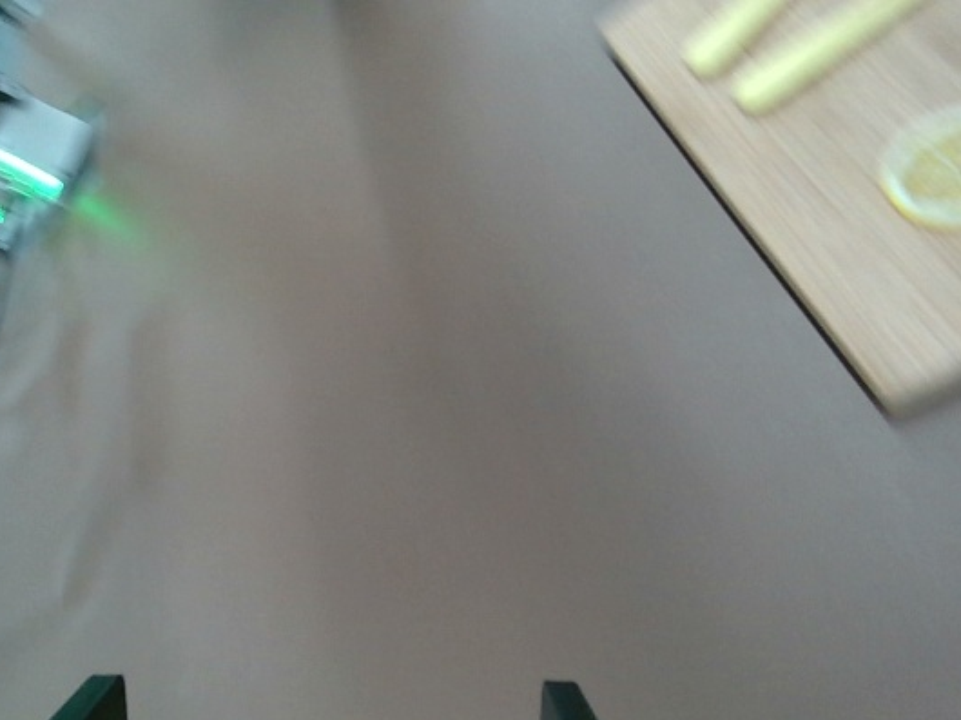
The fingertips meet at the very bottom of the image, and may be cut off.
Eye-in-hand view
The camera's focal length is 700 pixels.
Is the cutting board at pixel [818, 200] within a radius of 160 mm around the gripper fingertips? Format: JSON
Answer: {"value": false}
